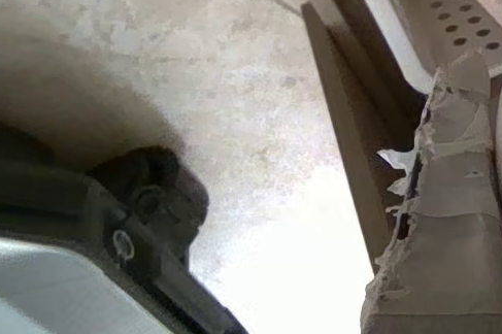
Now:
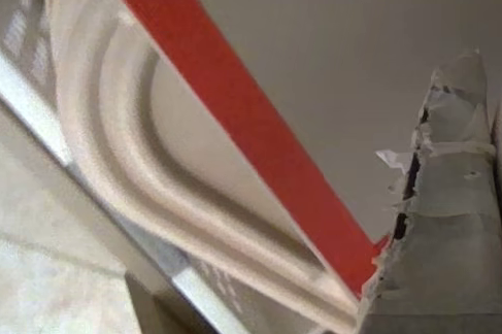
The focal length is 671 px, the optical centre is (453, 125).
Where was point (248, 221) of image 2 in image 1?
out of view
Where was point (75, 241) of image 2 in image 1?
out of view
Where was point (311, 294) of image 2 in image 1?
out of view
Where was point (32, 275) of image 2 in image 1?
out of view
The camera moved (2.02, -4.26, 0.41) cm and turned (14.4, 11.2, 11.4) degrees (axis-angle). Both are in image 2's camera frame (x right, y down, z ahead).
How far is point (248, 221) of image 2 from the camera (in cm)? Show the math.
In image 1: out of view, so can't triangulate
Estimated depth ≈ 21.4 cm
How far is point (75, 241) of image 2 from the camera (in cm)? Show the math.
In image 1: out of view, so can't triangulate
Estimated depth ≈ 55.1 cm
